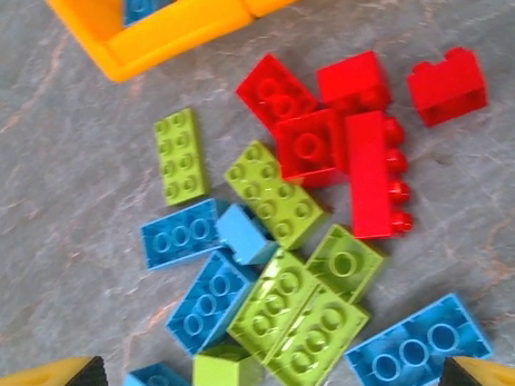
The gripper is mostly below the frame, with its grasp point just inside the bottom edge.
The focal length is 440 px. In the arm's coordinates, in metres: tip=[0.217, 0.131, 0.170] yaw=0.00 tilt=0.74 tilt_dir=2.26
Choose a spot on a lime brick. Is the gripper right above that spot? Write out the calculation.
Lime brick: at (284, 206)
Going straight down, the gripper lands at: (416, 307)
Gap right in the picture ≈ -0.071 m
Gap up in the picture ≈ 0.054 m
Picture right, in the arm's axes = (cos(yaw), sin(yaw)) = (cos(0.00), sin(0.00)) = (1.000, 0.000)
Picture up, in the arm's axes = (-sin(yaw), cos(yaw)) = (0.000, 1.000)
Move = gap right * picture right + gap up * picture up = -0.071 * (1.000, 0.000) + 0.054 * (0.000, 1.000) = (-0.071, 0.054) m
Target = tip + move = (0.217, 0.131) + (-0.071, 0.054) = (0.146, 0.185) m
Length of the move = sqrt((-0.071)^2 + 0.054^2) = 0.089 m
Lined up (within 0.02 m)? 0.089 >= 0.02, so no
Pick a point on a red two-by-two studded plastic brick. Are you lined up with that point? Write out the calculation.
Red two-by-two studded plastic brick: at (271, 91)
Going straight down, the gripper lands at: (416, 307)
Gap right in the picture ≈ -0.080 m
Gap up in the picture ≈ 0.125 m
Picture right, in the arm's axes = (cos(yaw), sin(yaw)) = (cos(0.00), sin(0.00)) = (1.000, 0.000)
Picture up, in the arm's axes = (-sin(yaw), cos(yaw)) = (0.000, 1.000)
Move = gap right * picture right + gap up * picture up = -0.080 * (1.000, 0.000) + 0.125 * (0.000, 1.000) = (-0.080, 0.125) m
Target = tip + move = (0.217, 0.131) + (-0.080, 0.125) = (0.137, 0.256) m
Length of the move = sqrt((-0.080)^2 + 0.125^2) = 0.148 m
Lined up (within 0.02 m)? 0.148 >= 0.02, so no
